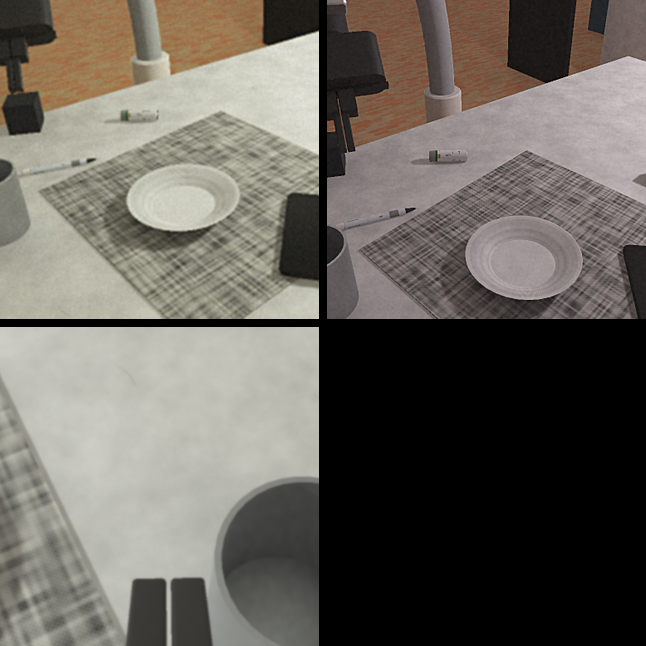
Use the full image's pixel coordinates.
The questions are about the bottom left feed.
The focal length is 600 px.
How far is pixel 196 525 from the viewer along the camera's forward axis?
1.179 ft

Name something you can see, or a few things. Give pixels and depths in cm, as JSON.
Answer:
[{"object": "mug", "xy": [305, 586], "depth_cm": 33.5}]

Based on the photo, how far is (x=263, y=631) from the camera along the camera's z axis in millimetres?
323

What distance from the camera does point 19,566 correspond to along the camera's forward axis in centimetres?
34.7

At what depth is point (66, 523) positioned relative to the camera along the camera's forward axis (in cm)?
36.2

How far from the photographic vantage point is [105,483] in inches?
14.74
